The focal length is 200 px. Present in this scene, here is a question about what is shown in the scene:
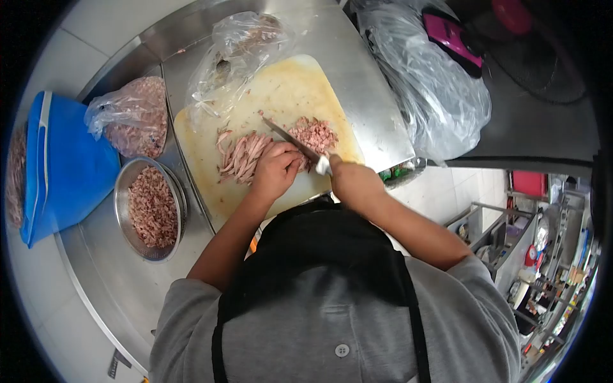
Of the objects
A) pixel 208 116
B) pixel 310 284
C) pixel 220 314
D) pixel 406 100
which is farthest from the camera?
pixel 406 100

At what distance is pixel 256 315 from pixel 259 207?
0.222 m

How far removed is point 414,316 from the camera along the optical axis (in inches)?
5.70

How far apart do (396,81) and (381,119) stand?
129 mm

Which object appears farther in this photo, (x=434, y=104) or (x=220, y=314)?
(x=434, y=104)

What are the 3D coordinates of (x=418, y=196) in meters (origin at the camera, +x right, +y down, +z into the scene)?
(0.865, -0.020, 1.353)

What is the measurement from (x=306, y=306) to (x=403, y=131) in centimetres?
50.5

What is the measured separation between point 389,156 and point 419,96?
0.199 meters

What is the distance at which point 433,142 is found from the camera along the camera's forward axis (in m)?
0.485

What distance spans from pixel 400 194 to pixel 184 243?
1.380 metres

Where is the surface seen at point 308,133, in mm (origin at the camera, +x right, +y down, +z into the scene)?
(4, -147, 421)

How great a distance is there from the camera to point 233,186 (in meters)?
0.420

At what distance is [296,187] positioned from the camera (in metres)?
0.433

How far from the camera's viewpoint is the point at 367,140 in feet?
1.538

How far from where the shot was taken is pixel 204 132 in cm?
39.4

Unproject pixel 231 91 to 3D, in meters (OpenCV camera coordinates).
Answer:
(-0.176, -0.252, 0.385)

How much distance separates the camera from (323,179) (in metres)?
0.458

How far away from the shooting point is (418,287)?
0.613 feet

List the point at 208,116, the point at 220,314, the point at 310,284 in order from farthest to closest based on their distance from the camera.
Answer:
the point at 208,116, the point at 310,284, the point at 220,314

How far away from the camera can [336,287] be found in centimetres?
21.3

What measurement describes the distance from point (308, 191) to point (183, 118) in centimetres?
36.1

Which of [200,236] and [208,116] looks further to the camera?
[200,236]

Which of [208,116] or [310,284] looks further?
[208,116]
